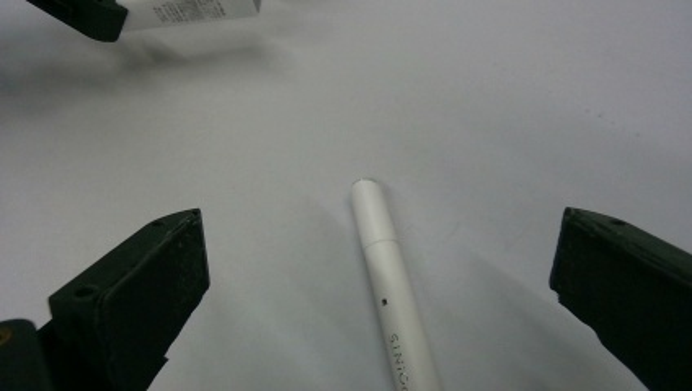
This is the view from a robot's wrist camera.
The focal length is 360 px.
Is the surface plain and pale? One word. Yes
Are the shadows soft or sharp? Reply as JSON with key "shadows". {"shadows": "soft"}
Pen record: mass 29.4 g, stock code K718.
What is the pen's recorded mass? 29.4 g
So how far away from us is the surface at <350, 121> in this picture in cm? It's 16.6 centimeters away.
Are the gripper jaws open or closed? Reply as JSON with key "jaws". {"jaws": "open"}
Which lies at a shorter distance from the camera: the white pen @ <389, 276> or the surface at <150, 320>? The surface at <150, 320> is closest.
